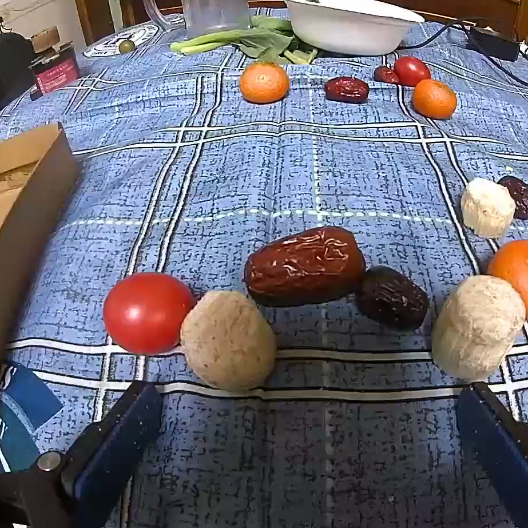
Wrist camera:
Q1. If the frame were rotated by one half-turn, where would the dark date seen at (x=393, y=297) sit relative to the beige puffed cake, left or right?
A1. Left.

Q2. Reading the picture like a line of English text, which of the beige puffed cake or the red tomato seen at (x=147, y=313) would you reach last?
A2. The beige puffed cake.

Q3. Suppose the arm on whichever side of the frame is closer handles the red tomato seen at (x=147, y=313). Is that the left-side arm?
A3. Yes.

Q4. If this picture were projected onto a translucent screen, which side would the white bowl seen at (x=349, y=26) be on for someone watching from behind it: right or left?
A4. Left.

Q5. Is it wrong to say the dark date seen at (x=393, y=297) isn't to the right of the large red date seen at (x=304, y=267)?
A5. Yes.

Q6. Suppose a robot drags the white bowl seen at (x=349, y=26) a little to the left. Relative to the image, is that away from the centre or toward the centre?
A6. Toward the centre.

